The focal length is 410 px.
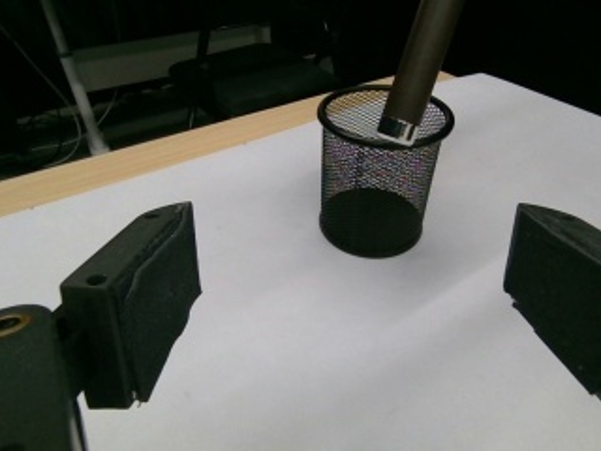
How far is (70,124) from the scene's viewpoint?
1.78m

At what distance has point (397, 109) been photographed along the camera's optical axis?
0.18 metres

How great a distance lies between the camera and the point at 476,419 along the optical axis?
0.686 feet

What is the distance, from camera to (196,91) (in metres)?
1.11

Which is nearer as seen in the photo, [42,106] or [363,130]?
[363,130]

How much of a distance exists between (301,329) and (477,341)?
110 millimetres

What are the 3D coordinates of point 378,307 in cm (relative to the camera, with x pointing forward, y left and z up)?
(26.7, -5.2, -5.4)

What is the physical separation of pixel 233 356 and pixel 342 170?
0.13 meters

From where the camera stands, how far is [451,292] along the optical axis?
27.5 centimetres

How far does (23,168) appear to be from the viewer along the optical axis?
1.55 m

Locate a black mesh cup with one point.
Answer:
[384, 177]

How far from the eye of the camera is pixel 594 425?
205 millimetres

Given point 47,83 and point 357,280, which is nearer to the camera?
point 357,280

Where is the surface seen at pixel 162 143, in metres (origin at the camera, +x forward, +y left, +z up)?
(0.475, 0.157, 0.093)

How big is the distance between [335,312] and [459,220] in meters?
0.14

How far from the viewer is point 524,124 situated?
18.21 inches

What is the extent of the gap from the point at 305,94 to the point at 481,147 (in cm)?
73.8

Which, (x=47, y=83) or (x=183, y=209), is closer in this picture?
(x=183, y=209)
